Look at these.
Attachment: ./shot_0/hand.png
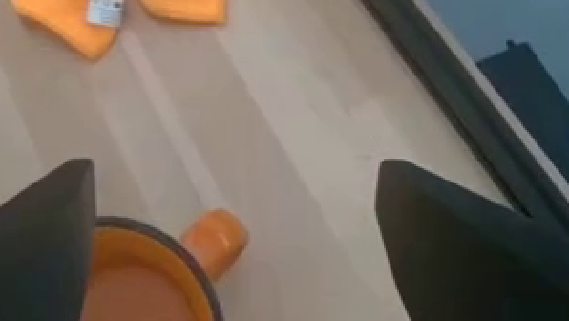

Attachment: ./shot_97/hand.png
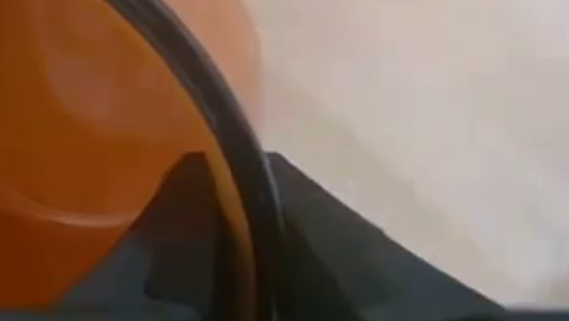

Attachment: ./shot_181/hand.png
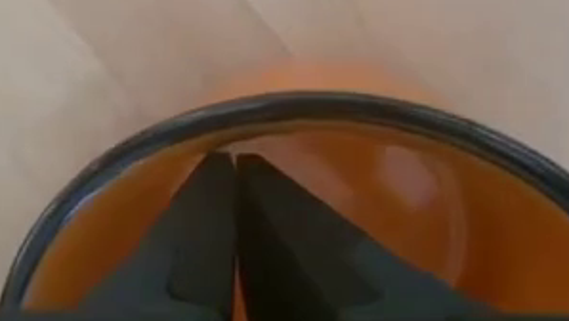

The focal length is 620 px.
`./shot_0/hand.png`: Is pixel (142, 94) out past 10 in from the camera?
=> Yes
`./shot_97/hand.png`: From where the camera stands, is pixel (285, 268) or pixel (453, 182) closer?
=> Pixel (285, 268) sits closer.
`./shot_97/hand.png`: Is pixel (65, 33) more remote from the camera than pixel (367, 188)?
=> No
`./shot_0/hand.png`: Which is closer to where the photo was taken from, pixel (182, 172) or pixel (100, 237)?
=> That would be pixel (100, 237).
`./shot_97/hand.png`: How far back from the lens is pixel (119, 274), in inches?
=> Around 2.6 in.
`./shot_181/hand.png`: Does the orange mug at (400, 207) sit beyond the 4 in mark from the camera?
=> Yes
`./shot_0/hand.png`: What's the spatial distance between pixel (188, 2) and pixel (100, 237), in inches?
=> Looks like 7.4 in.
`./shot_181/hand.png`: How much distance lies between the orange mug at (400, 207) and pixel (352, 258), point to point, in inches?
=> About 4.8 in apart.
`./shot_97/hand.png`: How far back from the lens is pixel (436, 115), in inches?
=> Pixel (436, 115) sits about 12.6 in away.
